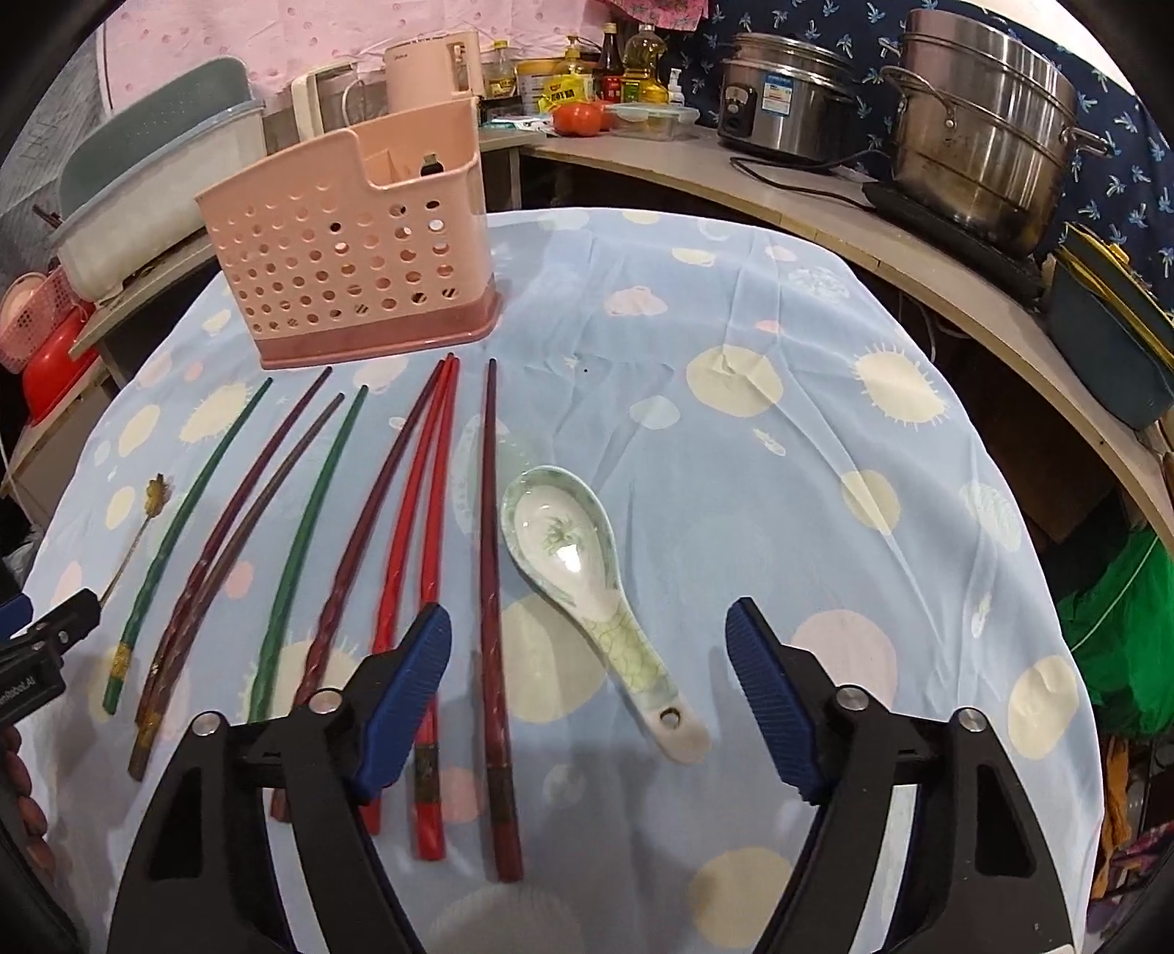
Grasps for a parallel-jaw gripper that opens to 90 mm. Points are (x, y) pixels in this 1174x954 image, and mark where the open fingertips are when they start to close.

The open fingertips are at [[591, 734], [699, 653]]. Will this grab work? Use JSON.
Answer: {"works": true}

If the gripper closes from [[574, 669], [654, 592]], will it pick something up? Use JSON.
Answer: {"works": true}

